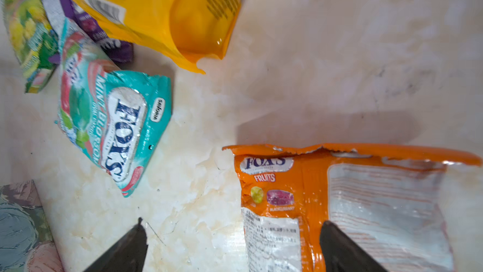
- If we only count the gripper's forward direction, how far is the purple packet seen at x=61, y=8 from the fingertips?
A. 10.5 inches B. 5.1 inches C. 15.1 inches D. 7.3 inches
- D
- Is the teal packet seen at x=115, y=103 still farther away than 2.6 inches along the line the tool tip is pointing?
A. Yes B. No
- A
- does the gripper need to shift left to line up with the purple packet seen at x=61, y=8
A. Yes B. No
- A
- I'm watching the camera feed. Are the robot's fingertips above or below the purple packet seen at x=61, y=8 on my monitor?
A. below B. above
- A
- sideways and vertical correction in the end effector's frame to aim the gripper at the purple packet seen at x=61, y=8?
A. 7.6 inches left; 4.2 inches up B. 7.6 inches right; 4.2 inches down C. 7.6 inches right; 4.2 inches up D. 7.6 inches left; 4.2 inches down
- A
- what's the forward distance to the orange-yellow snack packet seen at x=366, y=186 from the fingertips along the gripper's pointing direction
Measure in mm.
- 19 millimeters
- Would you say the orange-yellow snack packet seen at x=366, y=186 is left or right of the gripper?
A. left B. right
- B
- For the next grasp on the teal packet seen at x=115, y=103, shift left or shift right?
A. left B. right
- A
